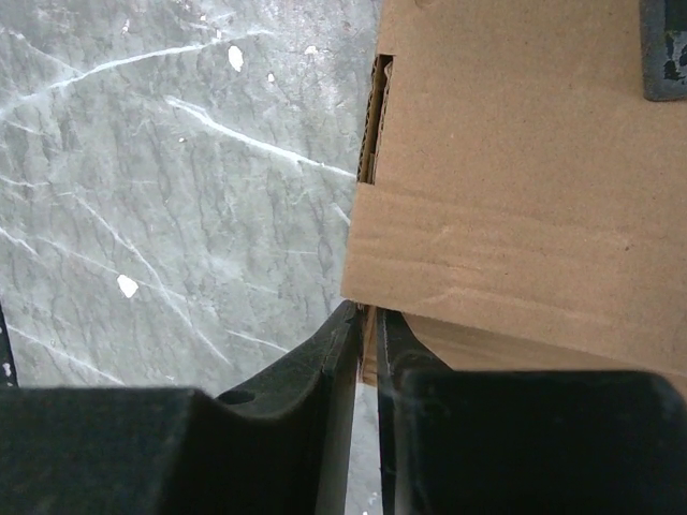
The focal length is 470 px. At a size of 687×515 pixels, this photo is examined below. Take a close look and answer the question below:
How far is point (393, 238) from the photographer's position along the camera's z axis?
112 mm

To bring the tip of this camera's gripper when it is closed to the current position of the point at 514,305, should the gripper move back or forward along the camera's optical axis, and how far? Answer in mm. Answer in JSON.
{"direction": "back", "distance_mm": 42}

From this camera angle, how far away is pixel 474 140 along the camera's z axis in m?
0.10

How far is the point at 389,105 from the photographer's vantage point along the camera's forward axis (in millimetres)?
106

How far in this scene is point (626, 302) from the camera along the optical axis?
101 millimetres

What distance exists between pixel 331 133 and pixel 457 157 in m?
0.07

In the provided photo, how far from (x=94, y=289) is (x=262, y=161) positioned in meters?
0.10

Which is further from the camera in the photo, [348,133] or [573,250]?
[348,133]

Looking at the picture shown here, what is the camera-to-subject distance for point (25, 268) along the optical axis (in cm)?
22.4

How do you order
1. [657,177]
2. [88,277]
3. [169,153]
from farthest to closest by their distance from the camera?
1. [88,277]
2. [169,153]
3. [657,177]

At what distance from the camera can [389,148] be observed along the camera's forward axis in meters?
0.11

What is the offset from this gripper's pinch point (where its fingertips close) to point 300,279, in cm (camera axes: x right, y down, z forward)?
(-2.5, -0.9, 3.4)

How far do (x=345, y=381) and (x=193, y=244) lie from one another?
0.11 metres

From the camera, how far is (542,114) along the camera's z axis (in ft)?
0.32

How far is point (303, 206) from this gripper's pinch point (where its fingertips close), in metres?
0.05

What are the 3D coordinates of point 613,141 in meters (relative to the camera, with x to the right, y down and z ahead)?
(0.059, -0.025, 0.096)

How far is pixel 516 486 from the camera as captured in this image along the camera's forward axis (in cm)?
2.8

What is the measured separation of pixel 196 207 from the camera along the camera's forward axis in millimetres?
190

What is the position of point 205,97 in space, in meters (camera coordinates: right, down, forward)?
(-0.051, -0.060, 0.178)

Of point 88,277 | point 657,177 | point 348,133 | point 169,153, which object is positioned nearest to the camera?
point 657,177

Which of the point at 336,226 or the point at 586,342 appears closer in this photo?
the point at 586,342

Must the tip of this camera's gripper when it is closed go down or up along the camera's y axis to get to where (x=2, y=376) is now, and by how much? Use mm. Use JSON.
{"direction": "down", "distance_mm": 40}

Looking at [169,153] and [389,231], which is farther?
[169,153]

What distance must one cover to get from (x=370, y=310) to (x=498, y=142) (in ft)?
0.20

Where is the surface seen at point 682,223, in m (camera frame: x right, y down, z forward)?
(0.074, -0.007, 0.095)

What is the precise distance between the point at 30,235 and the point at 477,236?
0.20 meters

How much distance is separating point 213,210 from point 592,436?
0.572ft
